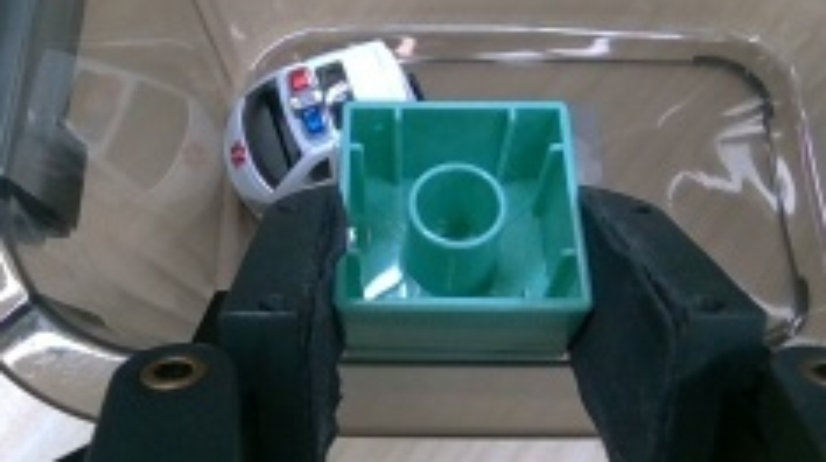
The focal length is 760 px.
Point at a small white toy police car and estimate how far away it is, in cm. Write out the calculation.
Position in the image: (281, 145)
Edges: (235, 187), (381, 47)
Apparent size = √((381 − 235)² + (187 − 47)²) = 202 px
Physical size ≈ 6.2 cm
Depth = focal length × physical size / apparent size = 760 × 6.2 / 202 = 23.3 cm
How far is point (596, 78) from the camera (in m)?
0.269
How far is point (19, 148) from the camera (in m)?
0.121
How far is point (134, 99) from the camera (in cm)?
17.5
